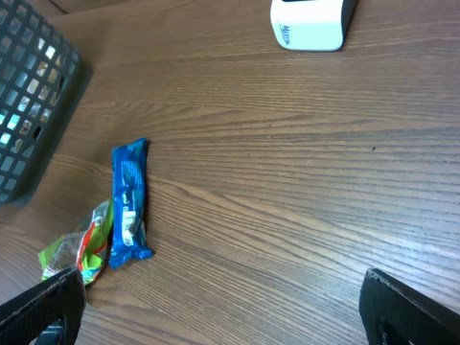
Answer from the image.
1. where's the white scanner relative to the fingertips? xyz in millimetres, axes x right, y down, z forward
(105, -211, 268)
